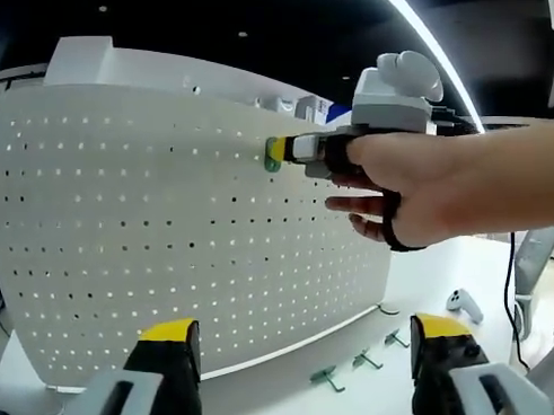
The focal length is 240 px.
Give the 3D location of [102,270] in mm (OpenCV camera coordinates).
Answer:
(-189, 64, 197)

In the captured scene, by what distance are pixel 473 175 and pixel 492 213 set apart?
2.3 cm

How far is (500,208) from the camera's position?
8.1 centimetres

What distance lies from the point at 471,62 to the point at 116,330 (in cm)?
382.0

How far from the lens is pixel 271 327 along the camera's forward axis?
0.334m

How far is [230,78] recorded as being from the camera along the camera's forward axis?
8.705 ft

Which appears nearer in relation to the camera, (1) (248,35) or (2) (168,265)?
(2) (168,265)

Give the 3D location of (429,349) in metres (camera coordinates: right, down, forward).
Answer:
(0.058, 0.056, 0.067)

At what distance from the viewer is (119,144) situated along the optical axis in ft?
0.648

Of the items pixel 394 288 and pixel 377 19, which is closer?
pixel 394 288

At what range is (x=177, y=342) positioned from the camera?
0.083 meters

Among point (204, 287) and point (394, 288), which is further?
point (394, 288)

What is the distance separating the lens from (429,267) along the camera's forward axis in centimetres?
78.0

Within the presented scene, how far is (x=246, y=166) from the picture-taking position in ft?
0.932

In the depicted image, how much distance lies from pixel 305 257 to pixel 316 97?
300.6 centimetres

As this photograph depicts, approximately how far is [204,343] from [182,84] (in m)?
2.815

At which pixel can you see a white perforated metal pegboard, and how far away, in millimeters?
(175, 228), 244 millimeters

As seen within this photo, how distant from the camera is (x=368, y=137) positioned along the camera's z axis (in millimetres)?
163
